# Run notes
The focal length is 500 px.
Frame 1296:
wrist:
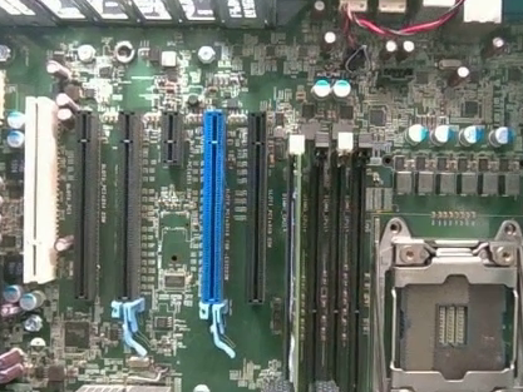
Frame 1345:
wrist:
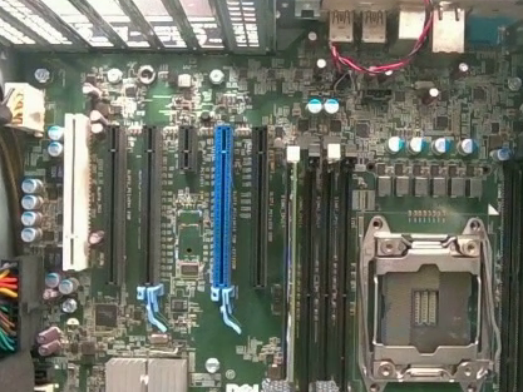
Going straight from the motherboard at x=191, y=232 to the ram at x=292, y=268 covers 6.1 centimeters.
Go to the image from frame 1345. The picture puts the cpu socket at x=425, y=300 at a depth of 27.5 centimeters.
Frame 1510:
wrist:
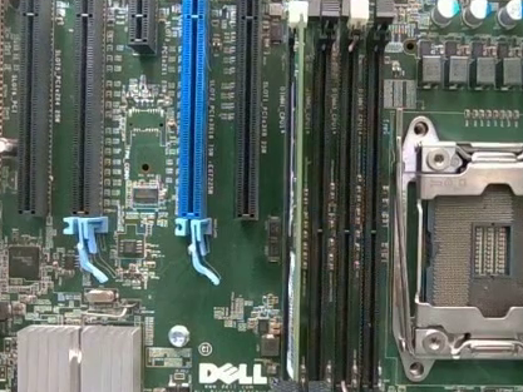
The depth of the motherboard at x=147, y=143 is 19.5 centimeters.
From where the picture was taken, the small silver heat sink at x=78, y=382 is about 18.5 centimeters away.
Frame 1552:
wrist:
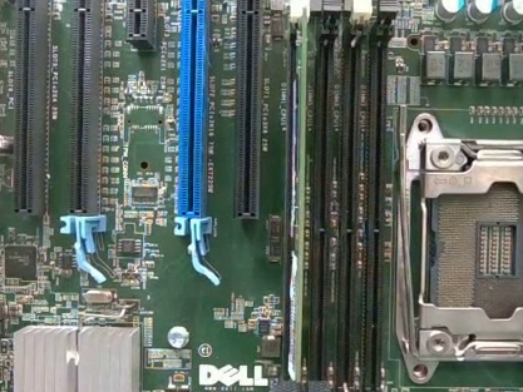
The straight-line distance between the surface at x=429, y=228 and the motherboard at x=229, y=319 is 8.4 centimeters.
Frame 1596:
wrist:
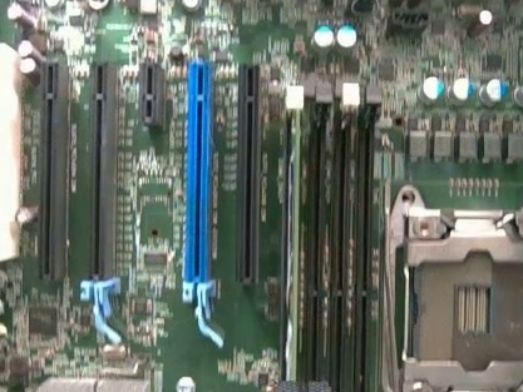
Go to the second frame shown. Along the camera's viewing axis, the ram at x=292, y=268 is 27.2 centimeters out.
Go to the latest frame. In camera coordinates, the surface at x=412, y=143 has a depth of 20.3 centimeters.
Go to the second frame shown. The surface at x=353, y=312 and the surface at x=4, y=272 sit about 18.8 centimeters from each other.
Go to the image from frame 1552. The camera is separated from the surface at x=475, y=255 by 18.4 centimeters.
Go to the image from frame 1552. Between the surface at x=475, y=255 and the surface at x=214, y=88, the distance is 11.7 centimeters.
